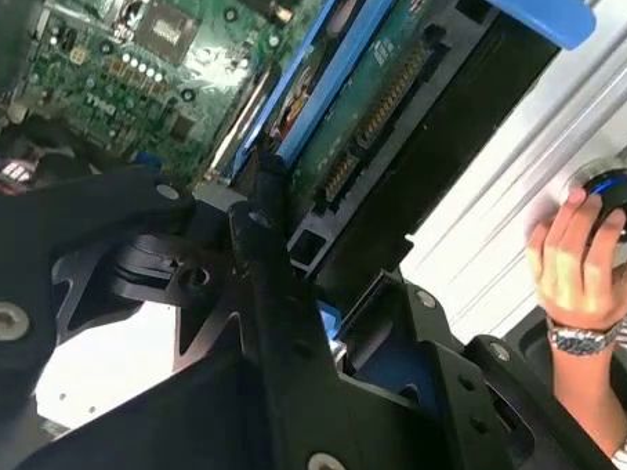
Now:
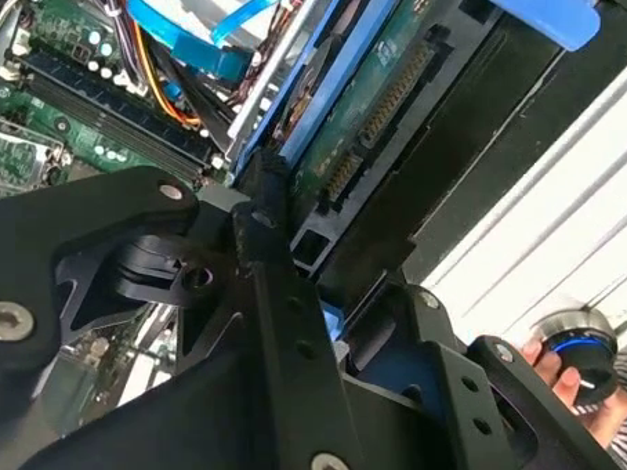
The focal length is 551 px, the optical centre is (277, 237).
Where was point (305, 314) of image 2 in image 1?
on the gripper
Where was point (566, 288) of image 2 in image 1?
[603, 134]
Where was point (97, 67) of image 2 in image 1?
out of view
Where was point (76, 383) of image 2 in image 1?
hidden
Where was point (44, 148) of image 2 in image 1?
out of view
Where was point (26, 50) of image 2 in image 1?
out of view
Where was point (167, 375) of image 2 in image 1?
hidden
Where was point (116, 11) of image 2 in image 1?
out of view
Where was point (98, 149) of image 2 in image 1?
out of view
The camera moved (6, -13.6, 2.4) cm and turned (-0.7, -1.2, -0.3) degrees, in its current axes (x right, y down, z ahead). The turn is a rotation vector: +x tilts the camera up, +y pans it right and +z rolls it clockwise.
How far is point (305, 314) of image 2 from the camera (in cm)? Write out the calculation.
Same point in image 1: it moves with the camera, so can't triangulate
Estimated depth ≈ 8.9 cm
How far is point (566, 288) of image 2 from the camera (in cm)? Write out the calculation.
Same point in image 1: (603, 134)
Lens distortion: small
Without the rotation = (603, 134) rotated by (0.7, 1.2, 0.3) degrees = (620, 127)
Shift in y = 127 − 288 = -161 px
Pixels from centre = 127 − 237 = -110 px
Depth = (focal length × move down − pixels from centre × move ahead) / shift = (551 × (-13.6) − (-110) × 2.4) / (-161) = (-7493.6 − (-264)) / (-161) = -7229.6 / (-161) = 44.9 cm
